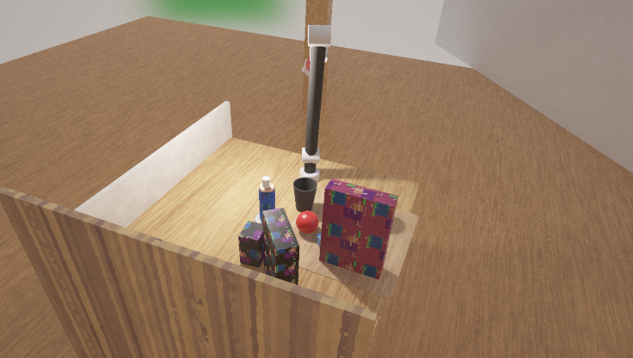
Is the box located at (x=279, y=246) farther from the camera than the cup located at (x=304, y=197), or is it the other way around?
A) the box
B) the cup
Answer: B) the cup
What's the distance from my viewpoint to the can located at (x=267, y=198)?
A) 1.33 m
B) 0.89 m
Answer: A) 1.33 m
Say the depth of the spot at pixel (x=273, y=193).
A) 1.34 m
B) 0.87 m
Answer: A) 1.34 m
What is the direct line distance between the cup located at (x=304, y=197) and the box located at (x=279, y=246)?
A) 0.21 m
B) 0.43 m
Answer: B) 0.43 m
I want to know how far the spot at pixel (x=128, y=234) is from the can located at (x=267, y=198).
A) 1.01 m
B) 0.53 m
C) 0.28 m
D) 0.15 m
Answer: B) 0.53 m
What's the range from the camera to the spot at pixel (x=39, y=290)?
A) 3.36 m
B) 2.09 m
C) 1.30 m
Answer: B) 2.09 m
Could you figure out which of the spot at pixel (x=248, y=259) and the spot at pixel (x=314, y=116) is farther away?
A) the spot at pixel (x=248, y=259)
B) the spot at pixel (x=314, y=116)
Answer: B) the spot at pixel (x=314, y=116)
